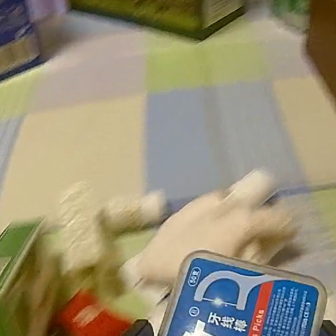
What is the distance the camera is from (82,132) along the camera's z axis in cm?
44.9

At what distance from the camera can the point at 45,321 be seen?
26.0cm

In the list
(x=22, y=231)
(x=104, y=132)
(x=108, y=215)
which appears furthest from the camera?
(x=104, y=132)

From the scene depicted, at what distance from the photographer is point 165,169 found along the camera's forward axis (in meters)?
0.397

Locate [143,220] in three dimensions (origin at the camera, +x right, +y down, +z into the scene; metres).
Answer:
(-0.021, 0.042, 0.343)

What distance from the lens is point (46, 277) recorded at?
0.282 m

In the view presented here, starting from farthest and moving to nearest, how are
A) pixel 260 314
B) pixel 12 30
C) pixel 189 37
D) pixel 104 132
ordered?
pixel 189 37
pixel 12 30
pixel 104 132
pixel 260 314

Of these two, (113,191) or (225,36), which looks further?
(225,36)

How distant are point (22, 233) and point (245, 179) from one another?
0.601 feet

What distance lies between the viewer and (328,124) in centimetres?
42.5

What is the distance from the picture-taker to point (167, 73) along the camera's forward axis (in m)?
0.516

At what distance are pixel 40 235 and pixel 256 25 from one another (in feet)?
1.507

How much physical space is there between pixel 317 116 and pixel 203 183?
0.518ft

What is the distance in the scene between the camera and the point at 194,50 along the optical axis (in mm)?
550

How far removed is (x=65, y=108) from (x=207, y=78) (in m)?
0.171

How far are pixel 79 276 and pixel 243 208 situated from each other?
0.124 metres

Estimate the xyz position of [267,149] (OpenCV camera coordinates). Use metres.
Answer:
(0.097, -0.019, 0.405)

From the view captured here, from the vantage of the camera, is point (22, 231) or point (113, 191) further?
point (113, 191)

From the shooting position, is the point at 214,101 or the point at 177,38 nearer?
the point at 214,101

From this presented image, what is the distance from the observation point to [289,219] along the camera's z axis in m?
0.288

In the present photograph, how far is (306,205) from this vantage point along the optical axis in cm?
35.1

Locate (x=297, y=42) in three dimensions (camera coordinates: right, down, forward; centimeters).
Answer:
(17.4, -18.0, 55.3)

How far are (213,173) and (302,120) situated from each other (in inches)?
4.87
